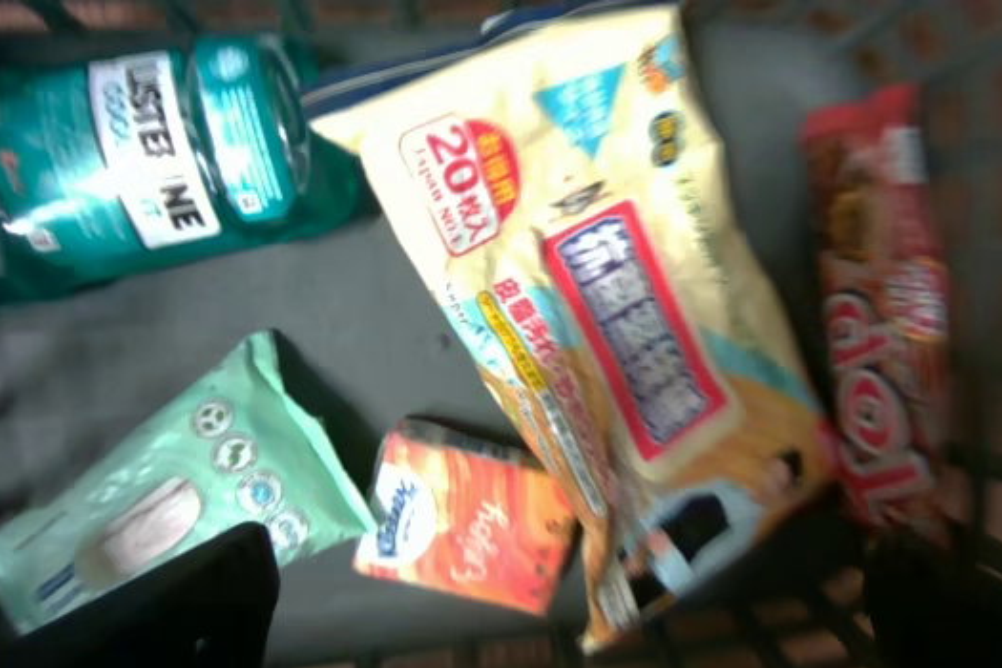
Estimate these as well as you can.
Operator: camera to the green packet at (226, 464) distance pls
Answer in centimetres. Just the number.
Robot: 20.5
Operator: How much length does the red printed snack packet at (878, 258) have (centimetres)? Just the number.
Robot: 15.4
Operator: The red printed snack packet at (878, 258) and the green packet at (226, 464): distance (centimetres)? Just the number.
Robot: 23.9
Operator: Camera distance of the red printed snack packet at (878, 258) (centimetres)? Just the number.
Robot: 22.4
